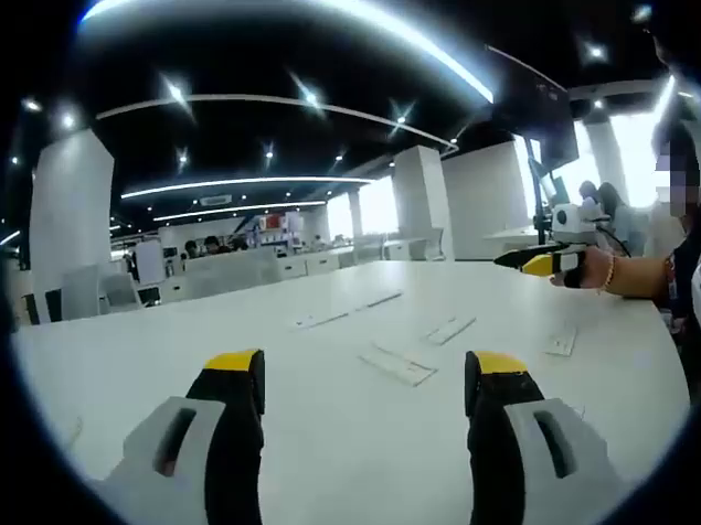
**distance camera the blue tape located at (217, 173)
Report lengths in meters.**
Not in frame

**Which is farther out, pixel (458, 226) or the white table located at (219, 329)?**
Pixel (458, 226)

